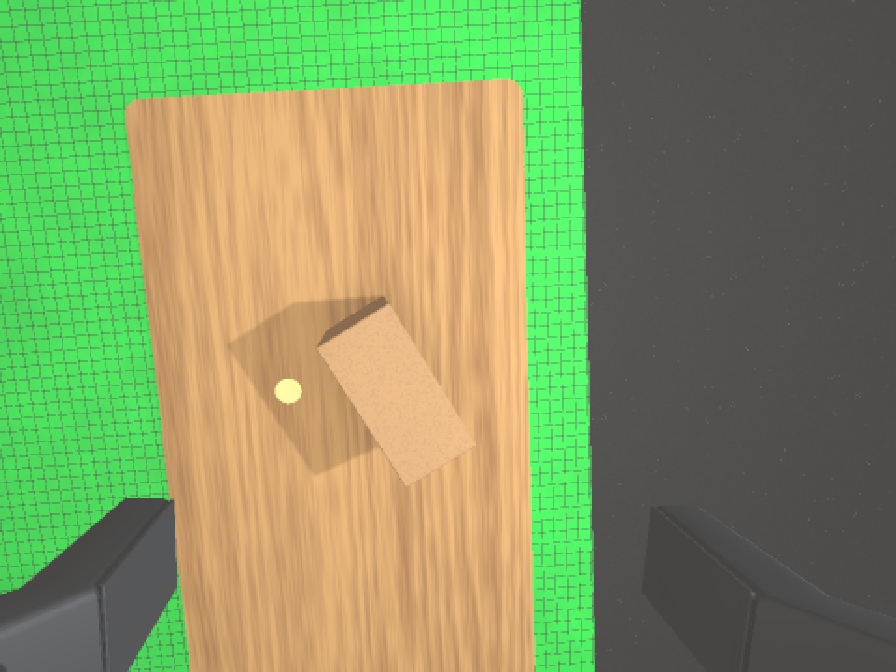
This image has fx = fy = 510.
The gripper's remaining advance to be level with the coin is 30 cm.
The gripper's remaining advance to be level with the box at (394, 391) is 21 cm.
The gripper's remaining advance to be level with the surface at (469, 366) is 31 cm.
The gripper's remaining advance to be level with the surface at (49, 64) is 31 cm.
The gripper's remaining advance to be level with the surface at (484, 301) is 31 cm.
